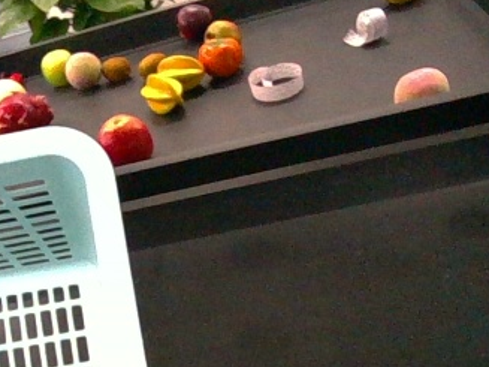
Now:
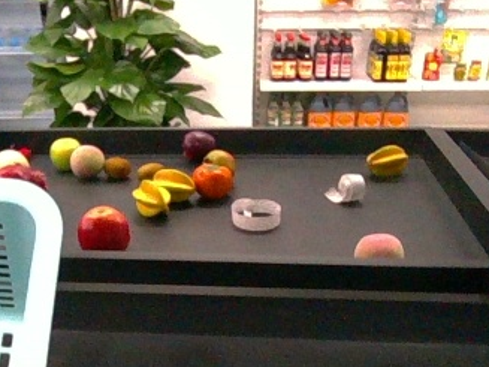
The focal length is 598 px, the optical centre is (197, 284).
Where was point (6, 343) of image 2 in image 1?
[74, 295]
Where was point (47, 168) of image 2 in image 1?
[43, 88]
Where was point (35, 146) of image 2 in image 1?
[25, 68]
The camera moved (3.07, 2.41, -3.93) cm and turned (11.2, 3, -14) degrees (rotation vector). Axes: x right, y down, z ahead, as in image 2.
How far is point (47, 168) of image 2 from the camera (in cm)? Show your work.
In image 1: (43, 88)
Lens distortion: small
Without the rotation = (43, 88) rotated by (-11.2, -3, 14) degrees = (54, 175)
Disparity in x = 54 - 47 = 7 px, too small to triangulate
Estimated depth ≈ 150.6 cm
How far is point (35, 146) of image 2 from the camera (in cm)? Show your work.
In image 1: (25, 68)
Lens distortion: small
Without the rotation = (25, 68) rotated by (-11.2, -3, 14) degrees = (43, 153)
Disparity in x = 43 - 35 = 8 px, too small to triangulate
Estimated depth ≈ 159.6 cm
